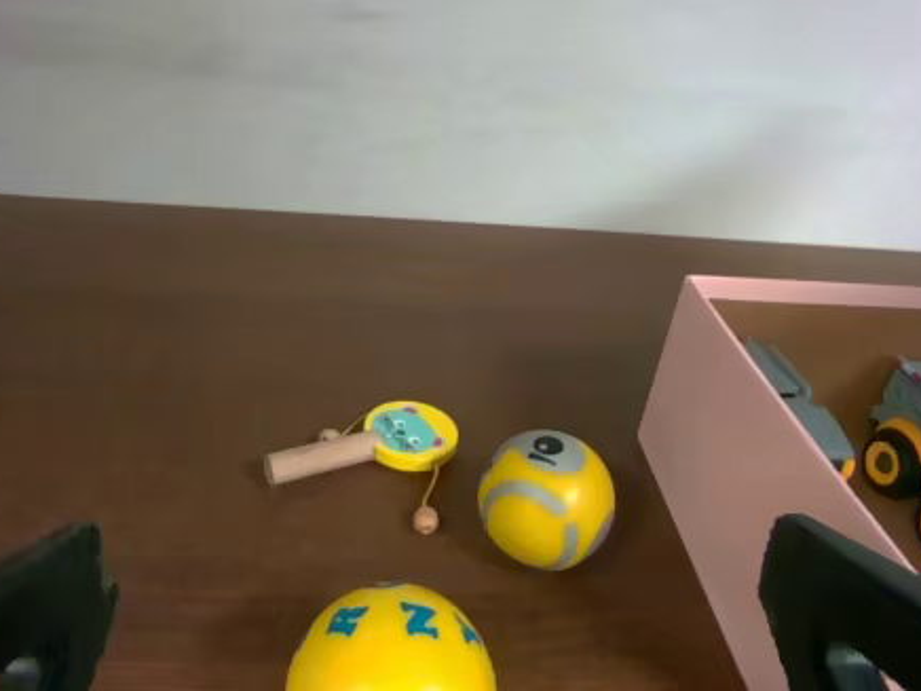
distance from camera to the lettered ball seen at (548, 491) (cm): 27.3
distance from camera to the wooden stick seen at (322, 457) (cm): 33.1
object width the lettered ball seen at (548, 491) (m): 0.055
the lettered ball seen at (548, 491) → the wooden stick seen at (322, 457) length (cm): 11.6
